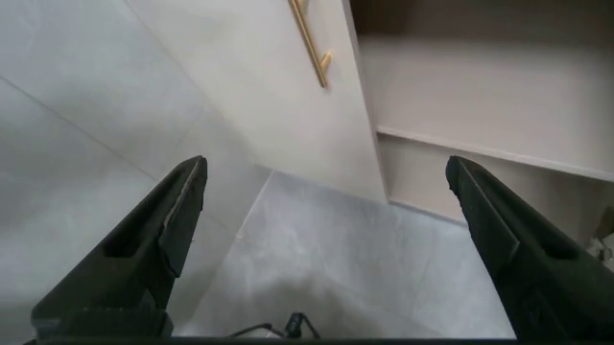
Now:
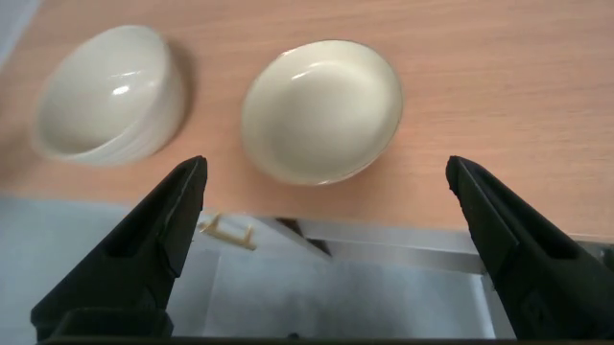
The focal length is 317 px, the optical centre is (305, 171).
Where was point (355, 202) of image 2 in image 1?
out of view
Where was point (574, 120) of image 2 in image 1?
out of view
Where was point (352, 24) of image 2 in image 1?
out of view
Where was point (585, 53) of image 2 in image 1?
out of view
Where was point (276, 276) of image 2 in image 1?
[320, 211]
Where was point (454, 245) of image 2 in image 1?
[569, 160]
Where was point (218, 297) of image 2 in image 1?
[255, 217]
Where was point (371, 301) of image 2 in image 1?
[418, 261]
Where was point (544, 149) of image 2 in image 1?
out of view
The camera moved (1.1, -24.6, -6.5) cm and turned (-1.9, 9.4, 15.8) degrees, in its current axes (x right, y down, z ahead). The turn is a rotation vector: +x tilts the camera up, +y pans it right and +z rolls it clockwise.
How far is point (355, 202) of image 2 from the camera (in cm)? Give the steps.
Match in image 1: out of view, so can't triangulate
Depth ≈ 24.5 cm
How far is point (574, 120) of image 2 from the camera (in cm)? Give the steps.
Match in image 1: out of view, so can't triangulate
Depth ≈ 23.1 cm
